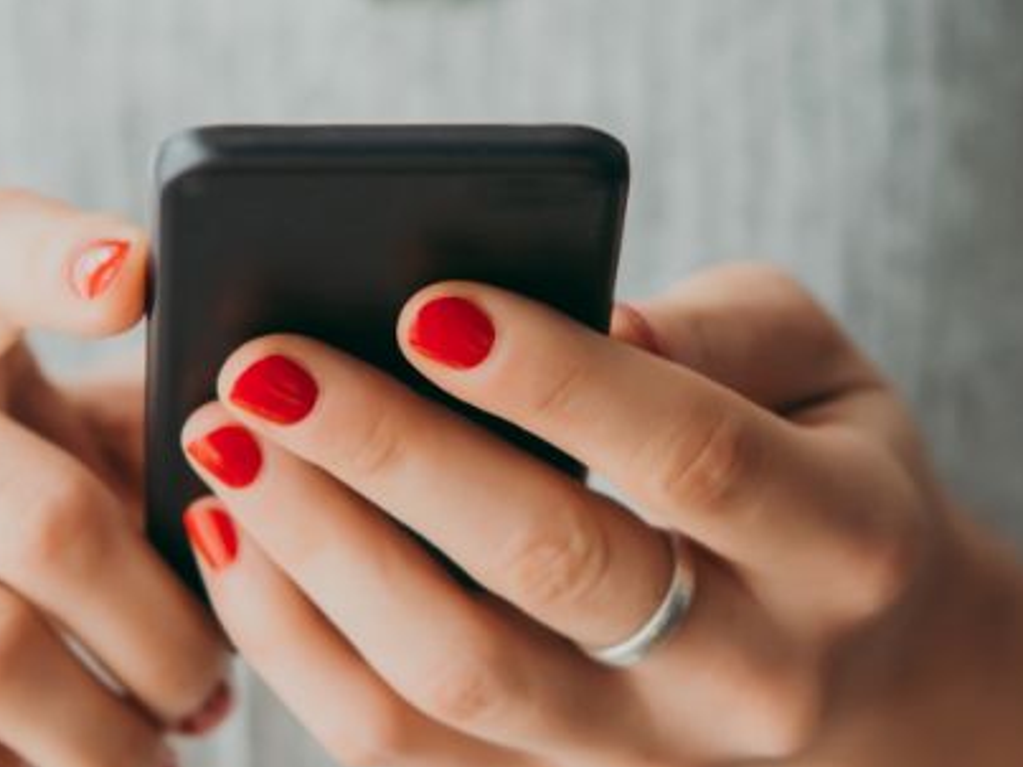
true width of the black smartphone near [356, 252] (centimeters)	7.2
